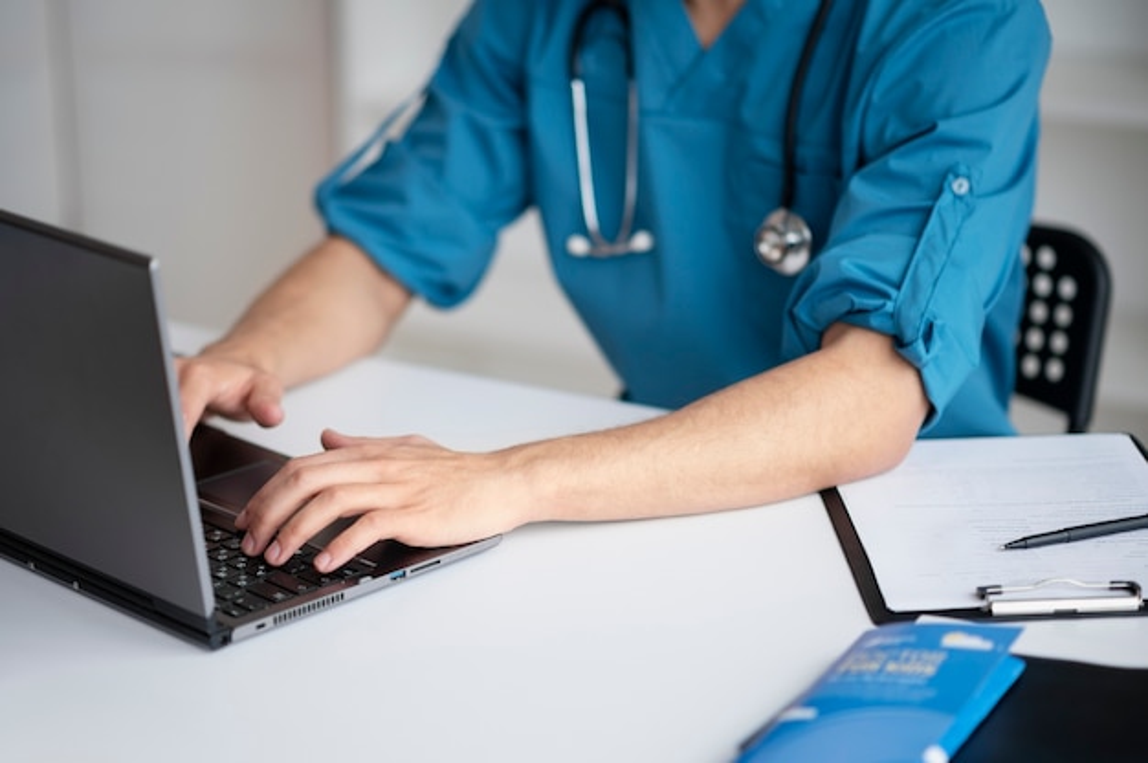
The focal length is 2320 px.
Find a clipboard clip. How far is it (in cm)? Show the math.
Location: (1062, 600)
Opposite edges: (982, 600), (1141, 595)
Apparent size = √((1141 - 982)² + (600 - 595)²) = 159 px
True size ≈ 10.0 cm
Depth = focal length · true size / apparent size = 2320 · 10.0 / 159 = 145.9 cm
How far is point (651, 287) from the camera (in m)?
2.10
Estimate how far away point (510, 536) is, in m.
1.58
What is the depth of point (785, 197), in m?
1.95
